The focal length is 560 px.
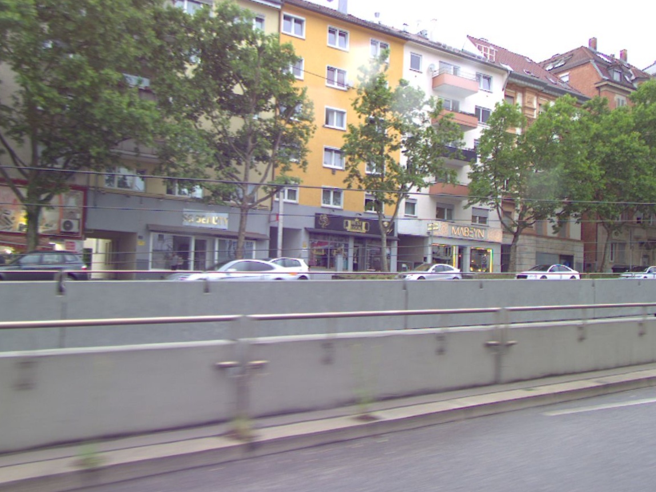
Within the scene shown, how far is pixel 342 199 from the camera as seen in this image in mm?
40927

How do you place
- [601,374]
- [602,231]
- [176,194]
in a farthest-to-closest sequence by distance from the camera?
[602,231], [176,194], [601,374]

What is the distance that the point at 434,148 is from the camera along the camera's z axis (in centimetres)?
3872

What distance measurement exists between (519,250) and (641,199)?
1054 cm

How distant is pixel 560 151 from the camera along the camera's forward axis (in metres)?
39.6

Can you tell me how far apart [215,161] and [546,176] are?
21.4m

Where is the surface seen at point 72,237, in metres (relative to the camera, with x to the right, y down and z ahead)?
(-14.43, -0.45, 30.67)

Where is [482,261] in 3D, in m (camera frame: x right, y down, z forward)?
(12.83, 1.25, 48.76)

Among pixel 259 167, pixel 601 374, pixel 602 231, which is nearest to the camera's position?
pixel 601 374

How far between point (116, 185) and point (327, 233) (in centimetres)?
1490

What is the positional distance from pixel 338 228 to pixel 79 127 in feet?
70.1

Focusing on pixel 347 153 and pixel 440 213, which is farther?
pixel 440 213

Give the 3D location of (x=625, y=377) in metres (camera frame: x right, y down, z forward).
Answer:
(3.80, 1.63, 7.56)

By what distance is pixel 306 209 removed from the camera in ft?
129

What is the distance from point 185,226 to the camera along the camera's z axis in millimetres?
33745

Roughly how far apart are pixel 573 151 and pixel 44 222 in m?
33.9

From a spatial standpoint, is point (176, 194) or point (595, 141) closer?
point (176, 194)

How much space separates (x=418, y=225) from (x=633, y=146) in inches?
617

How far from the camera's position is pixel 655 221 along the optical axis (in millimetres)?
61168

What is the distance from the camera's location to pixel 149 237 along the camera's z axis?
33.1 meters

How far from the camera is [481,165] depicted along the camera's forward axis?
41.4 metres

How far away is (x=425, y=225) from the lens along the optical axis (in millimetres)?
44715

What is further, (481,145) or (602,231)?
(602,231)
